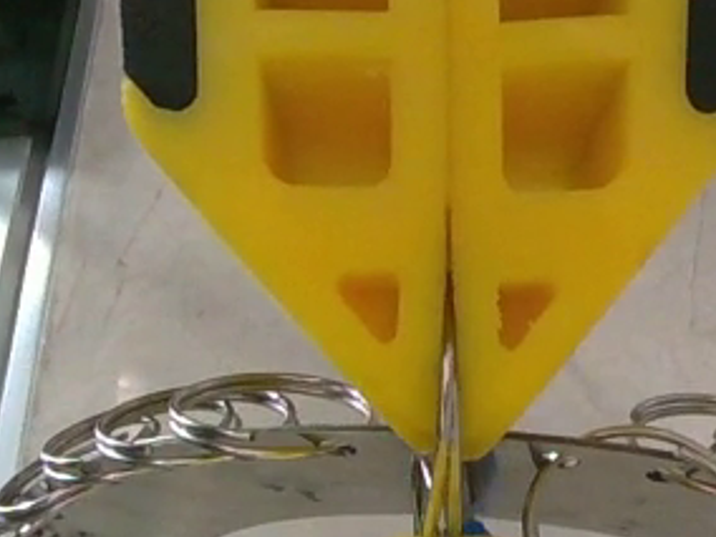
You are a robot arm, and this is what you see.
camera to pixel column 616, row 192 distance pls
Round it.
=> About 3 in from the camera.
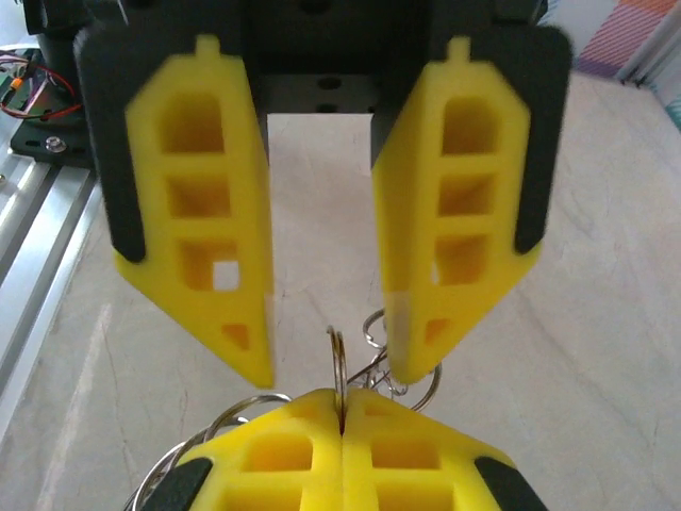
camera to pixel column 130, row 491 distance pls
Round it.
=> About 9 in from the camera.
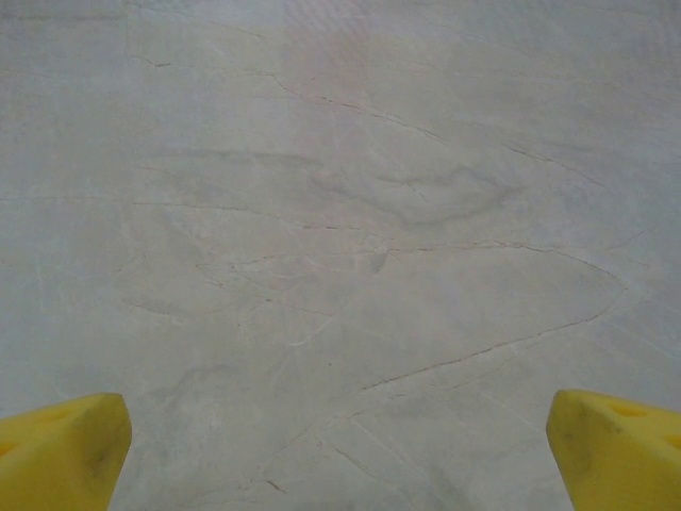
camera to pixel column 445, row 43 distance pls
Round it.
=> About 11 in from the camera.
